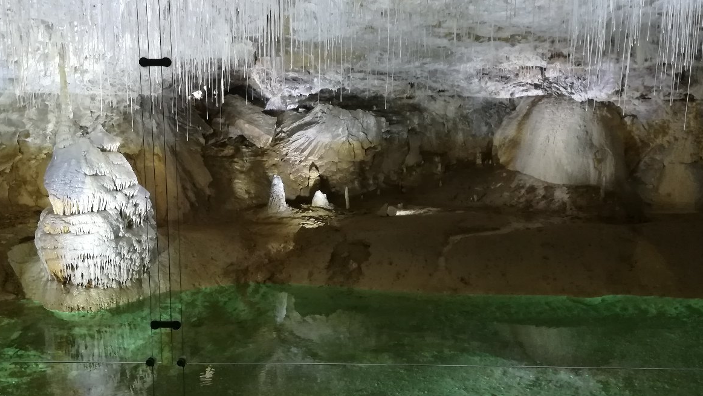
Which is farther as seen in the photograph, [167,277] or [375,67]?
[375,67]

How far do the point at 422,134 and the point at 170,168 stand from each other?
539 cm

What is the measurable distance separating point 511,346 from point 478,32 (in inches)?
175

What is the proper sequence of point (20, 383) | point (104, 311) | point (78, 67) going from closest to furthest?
point (20, 383)
point (104, 311)
point (78, 67)

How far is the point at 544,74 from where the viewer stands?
402 inches

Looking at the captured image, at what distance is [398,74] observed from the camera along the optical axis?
421 inches

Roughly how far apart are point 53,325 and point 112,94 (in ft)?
12.3

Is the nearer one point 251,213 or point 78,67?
point 78,67

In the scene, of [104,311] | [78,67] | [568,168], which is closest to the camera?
[104,311]

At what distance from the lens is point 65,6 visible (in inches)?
244

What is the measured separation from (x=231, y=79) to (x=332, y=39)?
13.6ft

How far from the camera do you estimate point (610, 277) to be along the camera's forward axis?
721cm

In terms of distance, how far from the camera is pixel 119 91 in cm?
832

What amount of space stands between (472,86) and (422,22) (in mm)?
3943

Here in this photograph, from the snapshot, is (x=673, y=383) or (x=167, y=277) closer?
(x=673, y=383)

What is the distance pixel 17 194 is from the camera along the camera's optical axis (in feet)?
27.2

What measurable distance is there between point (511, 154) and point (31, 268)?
7976 millimetres

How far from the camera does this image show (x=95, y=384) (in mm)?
4534

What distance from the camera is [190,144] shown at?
1038cm

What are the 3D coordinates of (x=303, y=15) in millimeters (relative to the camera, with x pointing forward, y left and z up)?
(7099, 598, 2255)

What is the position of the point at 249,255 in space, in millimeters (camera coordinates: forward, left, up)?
(7894, 1413, -790)

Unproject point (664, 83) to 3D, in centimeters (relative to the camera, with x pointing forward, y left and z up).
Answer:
(989, -528, 193)

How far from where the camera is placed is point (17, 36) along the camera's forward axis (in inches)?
260
